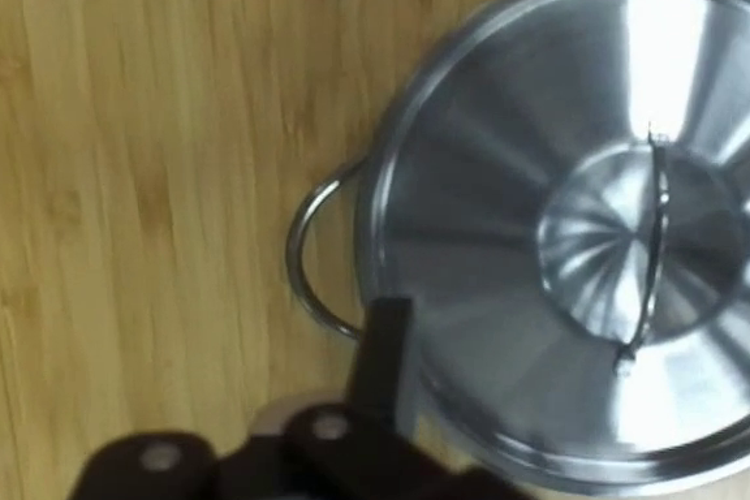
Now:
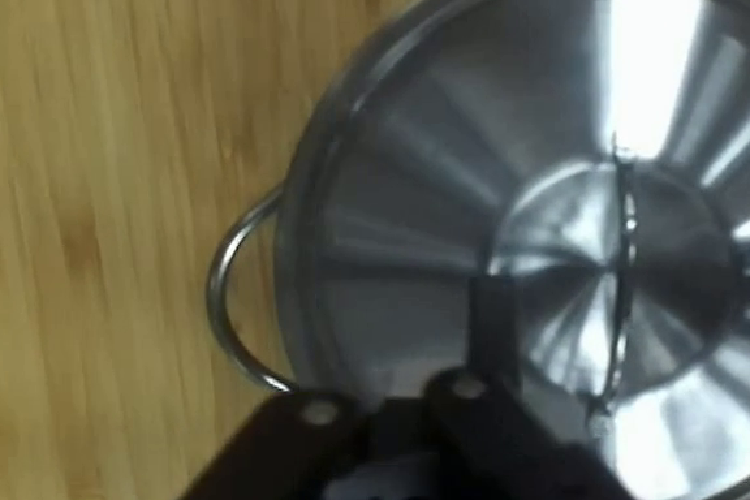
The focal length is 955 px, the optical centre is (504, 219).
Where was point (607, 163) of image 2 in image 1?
[644, 145]
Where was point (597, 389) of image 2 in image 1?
[627, 338]
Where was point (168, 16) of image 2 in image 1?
[242, 3]
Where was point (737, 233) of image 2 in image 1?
[748, 208]
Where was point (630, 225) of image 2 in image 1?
[664, 199]
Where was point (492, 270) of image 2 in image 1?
[539, 234]
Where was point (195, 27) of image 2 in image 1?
[267, 14]
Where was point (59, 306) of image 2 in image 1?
[133, 261]
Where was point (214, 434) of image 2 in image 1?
[268, 378]
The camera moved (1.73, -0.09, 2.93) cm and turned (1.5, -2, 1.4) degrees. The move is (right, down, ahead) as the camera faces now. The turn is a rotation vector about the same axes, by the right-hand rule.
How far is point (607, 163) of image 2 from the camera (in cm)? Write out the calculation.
Match in image 1: (644, 145)
Lens distortion: small
With the camera's turn undone = (644, 145) rotated by (-1.5, 2, -1.4) degrees = (676, 166)
Disparity in x = 676 - 607 = 69 px
Pixels from centre = 676 - 504 = 172 px
Depth = (focal length · move right - pixels from centre · move ahead) / disparity = (955 · 1.73 - 172 · 2.93) / 69 = (1652.15 - 503.96) / 69 = 1148.19 / 69 = 16.6 cm
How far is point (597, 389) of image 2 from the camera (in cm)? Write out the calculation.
Match in image 1: (627, 338)
Lens distortion: small
With the camera's turn undone = (627, 338) rotated by (-1.5, 2, -1.4) degrees = (665, 361)
Disparity in x = 665 - 597 = 68 px
Pixels from centre = 665 - 504 = 161 px
Depth = (focal length · move right - pixels from centre · move ahead) / disparity = (955 · 1.73 - 161 · 2.93) / 68 = (1652.15 - 471.73) / 68 = 1180.42 / 68 = 17.4 cm
